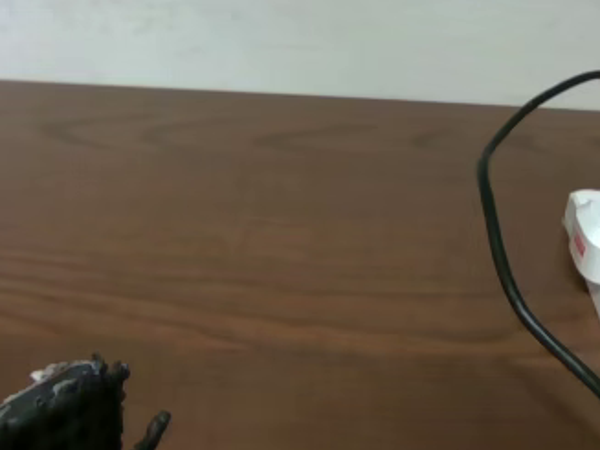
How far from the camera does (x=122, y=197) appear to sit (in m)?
0.472

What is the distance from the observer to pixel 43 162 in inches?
20.56

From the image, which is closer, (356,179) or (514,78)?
(356,179)

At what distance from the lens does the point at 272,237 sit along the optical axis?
1.371 ft

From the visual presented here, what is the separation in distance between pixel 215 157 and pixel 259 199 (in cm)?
8.1

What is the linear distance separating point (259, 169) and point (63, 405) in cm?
41.5

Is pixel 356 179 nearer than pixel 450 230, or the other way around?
pixel 450 230

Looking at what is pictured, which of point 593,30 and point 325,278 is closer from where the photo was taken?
point 325,278

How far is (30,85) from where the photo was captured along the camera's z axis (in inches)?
26.24

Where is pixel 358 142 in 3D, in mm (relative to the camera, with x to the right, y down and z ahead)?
(54, -74, 530)

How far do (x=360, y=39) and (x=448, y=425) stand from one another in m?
0.412

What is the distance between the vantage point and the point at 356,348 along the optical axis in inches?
12.89

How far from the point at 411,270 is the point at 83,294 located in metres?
0.199

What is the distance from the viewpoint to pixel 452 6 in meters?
0.547

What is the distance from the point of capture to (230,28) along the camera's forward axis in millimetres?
603

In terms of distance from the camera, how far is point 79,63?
65.1 cm

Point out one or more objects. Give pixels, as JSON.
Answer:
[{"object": "black cable", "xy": [512, 292]}]

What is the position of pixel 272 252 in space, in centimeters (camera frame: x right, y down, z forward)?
(-1.6, 1.8, 40.4)
